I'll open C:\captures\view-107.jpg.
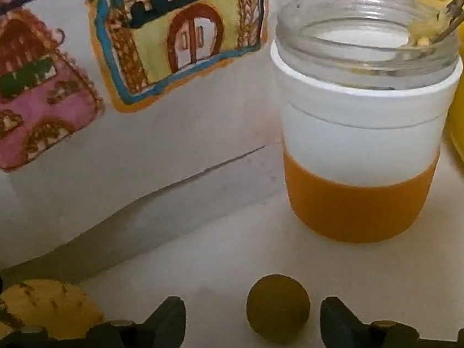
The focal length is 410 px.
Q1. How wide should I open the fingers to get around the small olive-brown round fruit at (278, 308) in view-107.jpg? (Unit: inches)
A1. 1.1 inches

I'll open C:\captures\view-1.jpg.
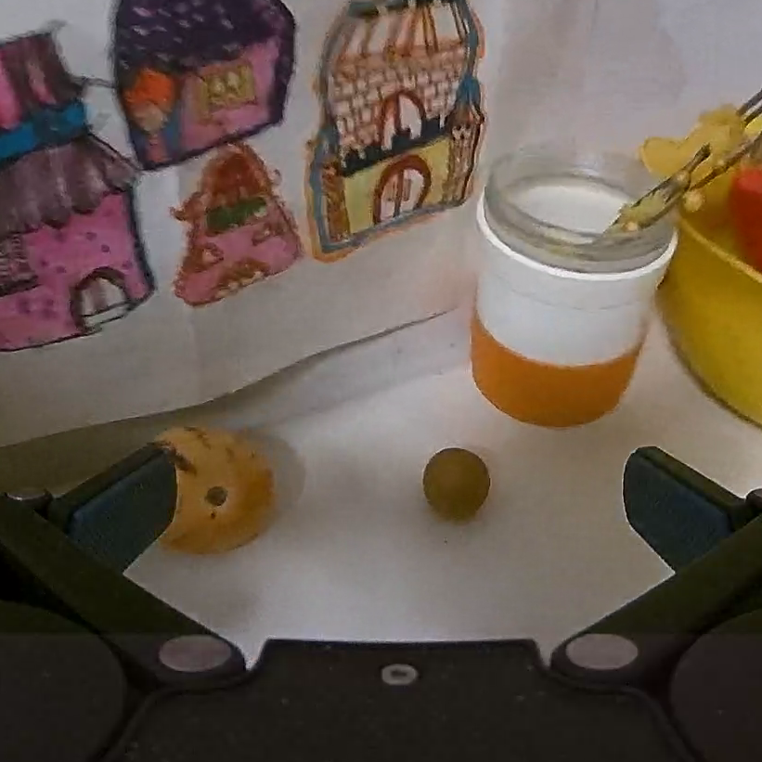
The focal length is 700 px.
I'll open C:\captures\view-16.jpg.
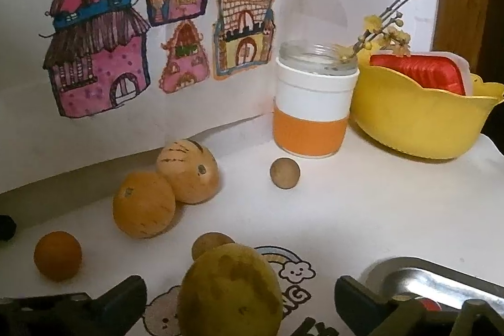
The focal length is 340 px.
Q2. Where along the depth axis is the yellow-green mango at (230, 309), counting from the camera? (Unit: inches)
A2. 5.6 inches

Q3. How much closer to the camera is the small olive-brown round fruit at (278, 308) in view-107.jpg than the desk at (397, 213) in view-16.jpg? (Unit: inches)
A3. 4.6 inches

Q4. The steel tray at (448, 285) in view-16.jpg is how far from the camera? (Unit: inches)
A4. 7.7 inches

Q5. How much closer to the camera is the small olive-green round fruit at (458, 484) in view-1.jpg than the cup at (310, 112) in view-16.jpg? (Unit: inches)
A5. 2.1 inches

